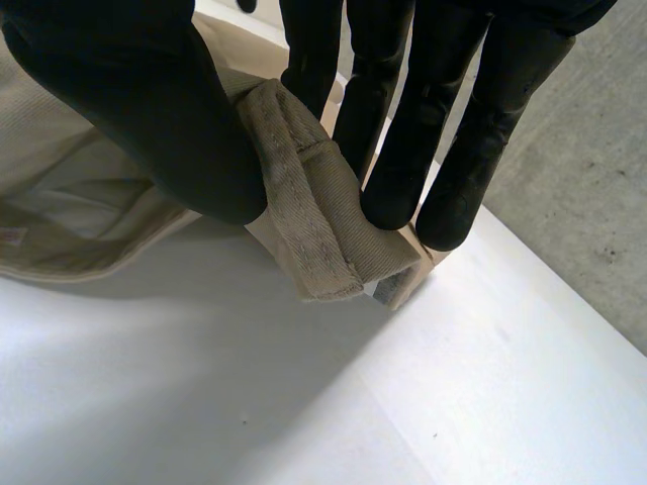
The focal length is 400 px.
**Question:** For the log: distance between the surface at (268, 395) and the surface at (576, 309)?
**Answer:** 51.9 cm

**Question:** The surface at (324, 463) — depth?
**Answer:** 17.9 cm

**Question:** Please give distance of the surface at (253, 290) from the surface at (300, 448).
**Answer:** 9.1 cm

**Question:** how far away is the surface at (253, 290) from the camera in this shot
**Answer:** 23.6 cm

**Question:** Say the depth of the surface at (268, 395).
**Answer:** 19.1 cm

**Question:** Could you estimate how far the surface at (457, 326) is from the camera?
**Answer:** 32.7 cm

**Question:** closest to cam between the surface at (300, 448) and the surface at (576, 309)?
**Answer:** The surface at (300, 448)

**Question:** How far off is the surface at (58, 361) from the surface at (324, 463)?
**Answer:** 12.0 cm

